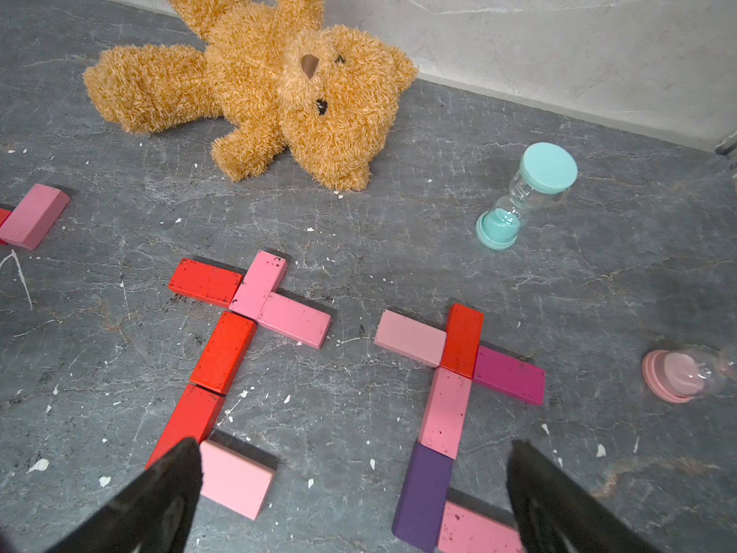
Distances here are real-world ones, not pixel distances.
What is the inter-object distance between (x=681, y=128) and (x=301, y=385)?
0.588 m

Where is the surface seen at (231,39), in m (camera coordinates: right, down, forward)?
(-0.136, -0.219, 0.302)

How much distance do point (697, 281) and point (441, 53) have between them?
394 mm

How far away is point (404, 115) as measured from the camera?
1.313ft

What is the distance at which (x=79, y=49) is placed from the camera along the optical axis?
1.306 ft

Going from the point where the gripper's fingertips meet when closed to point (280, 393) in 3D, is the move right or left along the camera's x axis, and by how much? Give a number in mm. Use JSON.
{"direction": "left", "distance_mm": 73}

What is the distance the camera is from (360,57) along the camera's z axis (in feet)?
0.935

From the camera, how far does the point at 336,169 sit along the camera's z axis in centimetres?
31.5

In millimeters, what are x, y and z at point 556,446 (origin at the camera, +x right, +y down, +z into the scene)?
(159, 135, 267)

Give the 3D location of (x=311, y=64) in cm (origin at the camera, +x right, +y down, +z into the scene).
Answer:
(-5.0, -17.2, 26.9)

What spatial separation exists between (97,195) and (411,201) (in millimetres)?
336

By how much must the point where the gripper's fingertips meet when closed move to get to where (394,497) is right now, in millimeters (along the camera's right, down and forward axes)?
(22, 110, 148)

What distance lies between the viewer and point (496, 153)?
0.389m

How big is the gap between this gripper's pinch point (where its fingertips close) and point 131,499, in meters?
0.058

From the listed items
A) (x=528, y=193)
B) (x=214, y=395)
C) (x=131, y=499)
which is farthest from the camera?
(x=528, y=193)

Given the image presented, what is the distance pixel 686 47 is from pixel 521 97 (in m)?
0.168

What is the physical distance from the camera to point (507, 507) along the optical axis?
0.813ft

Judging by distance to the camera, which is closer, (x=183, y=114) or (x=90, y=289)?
(x=90, y=289)

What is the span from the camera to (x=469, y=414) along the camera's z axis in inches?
10.67

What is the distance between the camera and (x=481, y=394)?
0.278 m

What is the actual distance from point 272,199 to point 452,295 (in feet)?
0.698

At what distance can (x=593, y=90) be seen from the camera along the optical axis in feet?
1.400

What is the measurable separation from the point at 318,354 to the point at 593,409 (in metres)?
0.250

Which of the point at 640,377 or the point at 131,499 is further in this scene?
the point at 640,377

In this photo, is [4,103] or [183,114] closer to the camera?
[183,114]

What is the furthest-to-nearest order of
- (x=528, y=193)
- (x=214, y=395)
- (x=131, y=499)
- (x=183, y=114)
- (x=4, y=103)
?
1. (x=4, y=103)
2. (x=183, y=114)
3. (x=528, y=193)
4. (x=214, y=395)
5. (x=131, y=499)

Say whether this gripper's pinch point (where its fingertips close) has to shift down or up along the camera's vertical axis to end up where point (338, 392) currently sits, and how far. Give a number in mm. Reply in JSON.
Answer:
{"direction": "down", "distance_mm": 43}
